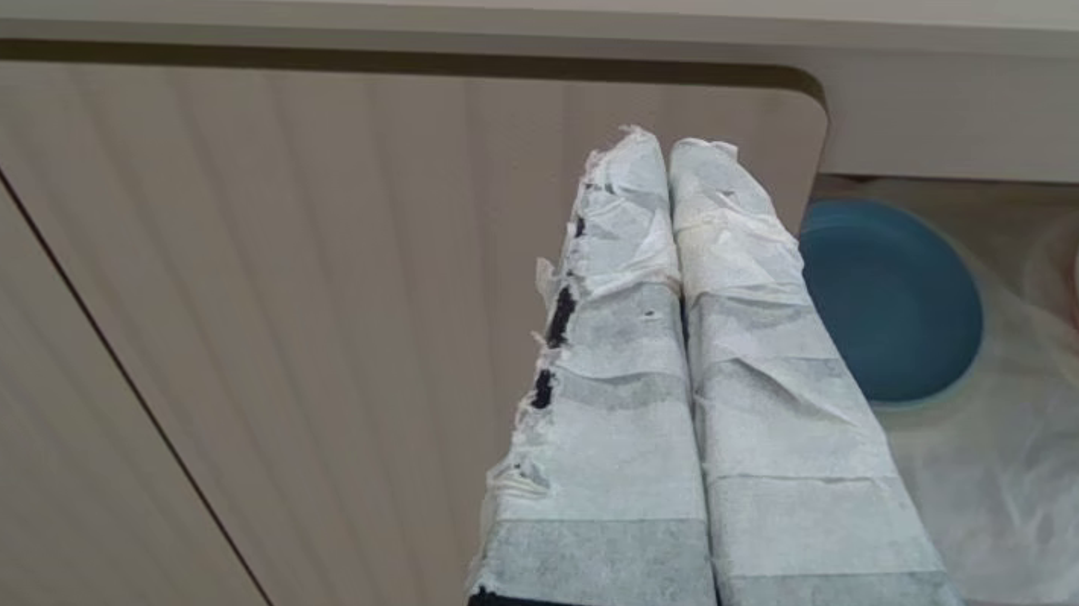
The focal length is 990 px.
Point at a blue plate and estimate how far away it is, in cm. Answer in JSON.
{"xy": [889, 278], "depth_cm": 84.8}
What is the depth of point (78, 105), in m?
0.47
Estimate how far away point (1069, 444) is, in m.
0.77
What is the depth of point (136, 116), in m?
0.47
